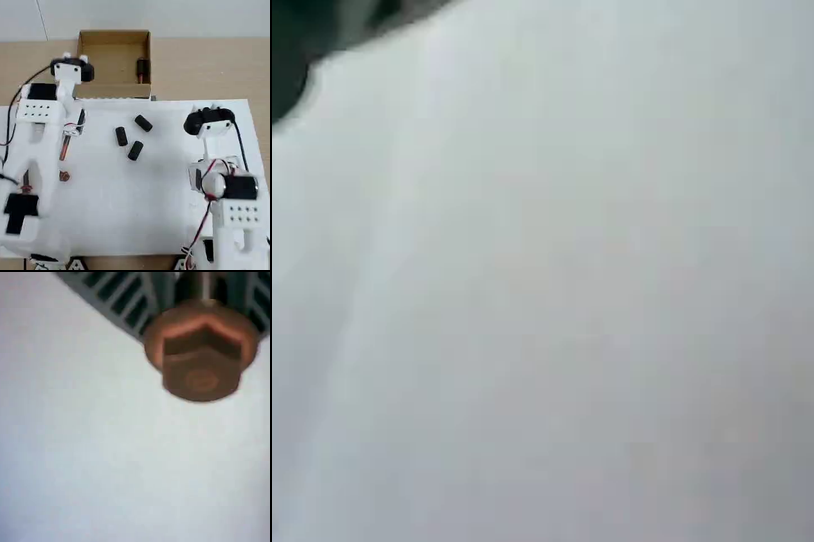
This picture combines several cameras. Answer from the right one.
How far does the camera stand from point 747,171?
7.91 inches

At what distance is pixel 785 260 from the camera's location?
0.201 meters

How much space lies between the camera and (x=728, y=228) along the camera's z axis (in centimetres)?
20.0

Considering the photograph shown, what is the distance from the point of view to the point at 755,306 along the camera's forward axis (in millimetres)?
200

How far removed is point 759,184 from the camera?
201mm

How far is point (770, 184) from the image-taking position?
201mm

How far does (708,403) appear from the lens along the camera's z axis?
7.82 inches
